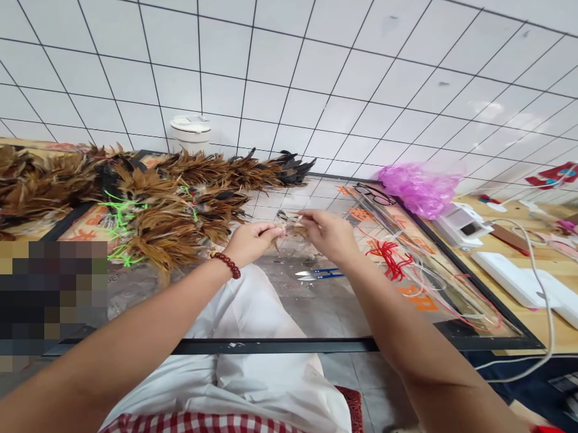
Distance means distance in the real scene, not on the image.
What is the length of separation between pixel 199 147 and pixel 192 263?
1.198ft

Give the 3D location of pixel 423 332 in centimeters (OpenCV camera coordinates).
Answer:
(15.8, 18.5, 26.9)

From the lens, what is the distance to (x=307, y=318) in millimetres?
1094

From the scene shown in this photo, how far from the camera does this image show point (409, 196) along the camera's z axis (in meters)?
0.640

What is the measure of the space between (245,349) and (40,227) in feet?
1.402

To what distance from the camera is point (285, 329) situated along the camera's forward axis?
0.383m

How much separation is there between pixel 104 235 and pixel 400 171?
32.49 inches

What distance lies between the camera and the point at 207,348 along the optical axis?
0.236m

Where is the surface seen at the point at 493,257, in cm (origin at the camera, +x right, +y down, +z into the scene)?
(46.9, 12.7, 54.7)

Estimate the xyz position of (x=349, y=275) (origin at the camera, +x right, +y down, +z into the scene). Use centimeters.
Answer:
(8.5, 11.4, 31.4)

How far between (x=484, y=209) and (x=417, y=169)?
1.265 ft

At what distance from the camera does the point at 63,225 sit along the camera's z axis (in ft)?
1.012

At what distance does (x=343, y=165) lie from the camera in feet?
2.589

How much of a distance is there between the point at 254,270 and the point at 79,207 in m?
0.393

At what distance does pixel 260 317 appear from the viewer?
383mm

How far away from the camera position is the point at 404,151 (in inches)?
26.84

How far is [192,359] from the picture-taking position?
0.346 m
